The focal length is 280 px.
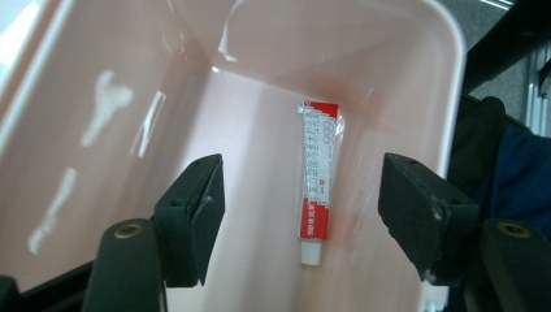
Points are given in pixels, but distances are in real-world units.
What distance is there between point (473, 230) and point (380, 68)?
0.13m

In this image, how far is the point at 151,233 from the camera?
0.212ft

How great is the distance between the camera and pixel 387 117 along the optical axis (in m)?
0.18

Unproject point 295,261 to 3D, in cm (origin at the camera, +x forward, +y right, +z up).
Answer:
(22.1, 1.6, -8.3)

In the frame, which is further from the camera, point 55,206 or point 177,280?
point 55,206

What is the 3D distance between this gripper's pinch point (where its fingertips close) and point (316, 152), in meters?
0.12

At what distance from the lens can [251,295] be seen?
8.40 inches

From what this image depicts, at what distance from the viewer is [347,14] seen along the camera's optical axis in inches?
5.71

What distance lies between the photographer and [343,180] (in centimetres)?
22.6

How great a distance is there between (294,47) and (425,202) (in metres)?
0.14

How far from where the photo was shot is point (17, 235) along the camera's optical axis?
0.384 ft

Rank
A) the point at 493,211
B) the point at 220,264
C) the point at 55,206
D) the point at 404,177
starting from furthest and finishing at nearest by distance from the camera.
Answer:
the point at 493,211 > the point at 220,264 > the point at 55,206 > the point at 404,177

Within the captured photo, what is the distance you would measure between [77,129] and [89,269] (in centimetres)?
9.5

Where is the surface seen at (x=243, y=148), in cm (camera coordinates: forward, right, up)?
(22.9, -2.6, 0.6)

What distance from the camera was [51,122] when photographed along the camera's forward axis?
0.12m

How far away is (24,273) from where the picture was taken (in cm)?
11.4

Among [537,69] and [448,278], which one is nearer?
[448,278]

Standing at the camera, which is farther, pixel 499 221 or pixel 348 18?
pixel 348 18

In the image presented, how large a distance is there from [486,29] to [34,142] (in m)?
1.50

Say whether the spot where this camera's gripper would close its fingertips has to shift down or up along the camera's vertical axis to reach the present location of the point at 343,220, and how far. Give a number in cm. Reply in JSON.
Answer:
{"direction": "down", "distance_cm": 4.0}

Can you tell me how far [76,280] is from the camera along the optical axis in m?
0.06

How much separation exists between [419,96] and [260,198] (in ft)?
0.44

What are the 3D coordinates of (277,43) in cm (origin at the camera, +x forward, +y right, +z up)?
(18.5, 0.1, 7.4)

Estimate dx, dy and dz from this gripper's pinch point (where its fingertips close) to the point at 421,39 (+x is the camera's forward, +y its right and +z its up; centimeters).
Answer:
(2.3, 6.2, 6.4)

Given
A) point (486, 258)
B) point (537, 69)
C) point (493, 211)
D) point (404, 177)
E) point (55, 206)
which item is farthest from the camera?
point (537, 69)

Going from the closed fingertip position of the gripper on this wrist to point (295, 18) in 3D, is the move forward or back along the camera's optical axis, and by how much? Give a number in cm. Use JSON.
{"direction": "forward", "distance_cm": 4.5}

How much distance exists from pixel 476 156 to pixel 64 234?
364 mm
